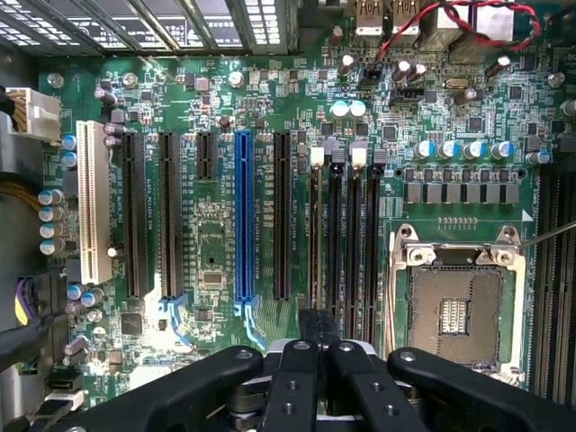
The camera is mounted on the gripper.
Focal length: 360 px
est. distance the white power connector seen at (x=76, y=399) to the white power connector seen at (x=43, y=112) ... 157 millimetres
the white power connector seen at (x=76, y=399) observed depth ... 198 millimetres
